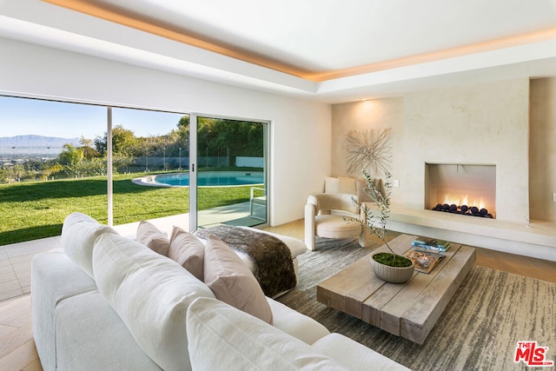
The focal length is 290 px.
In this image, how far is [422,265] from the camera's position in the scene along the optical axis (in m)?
2.63

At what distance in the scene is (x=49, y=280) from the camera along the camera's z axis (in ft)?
5.12

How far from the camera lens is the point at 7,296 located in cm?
274

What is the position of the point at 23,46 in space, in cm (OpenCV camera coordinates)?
(-239, -130, 274)

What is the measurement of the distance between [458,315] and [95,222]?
2.85 metres

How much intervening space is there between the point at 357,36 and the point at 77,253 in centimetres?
347

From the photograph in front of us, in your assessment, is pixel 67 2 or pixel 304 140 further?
pixel 304 140

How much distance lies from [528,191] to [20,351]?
579 centimetres

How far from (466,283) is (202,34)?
3.98m

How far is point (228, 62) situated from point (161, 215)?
251 centimetres

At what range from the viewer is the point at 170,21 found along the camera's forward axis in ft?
10.0

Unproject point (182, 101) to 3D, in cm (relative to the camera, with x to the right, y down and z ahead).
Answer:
(-129, -114, 396)

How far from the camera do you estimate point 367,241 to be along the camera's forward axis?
4.48 m

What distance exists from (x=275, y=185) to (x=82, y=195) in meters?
2.96

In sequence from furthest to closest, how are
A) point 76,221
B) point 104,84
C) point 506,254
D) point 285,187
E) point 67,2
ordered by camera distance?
1. point 285,187
2. point 506,254
3. point 104,84
4. point 67,2
5. point 76,221

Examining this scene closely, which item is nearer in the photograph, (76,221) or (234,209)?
(76,221)

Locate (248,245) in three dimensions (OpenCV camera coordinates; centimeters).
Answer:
(-26, 53, 258)

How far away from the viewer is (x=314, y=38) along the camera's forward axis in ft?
11.5

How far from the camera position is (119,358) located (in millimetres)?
973

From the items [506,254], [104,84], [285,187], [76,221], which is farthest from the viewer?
[285,187]

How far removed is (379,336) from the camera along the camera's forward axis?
2.19 metres

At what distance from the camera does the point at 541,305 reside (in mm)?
2594
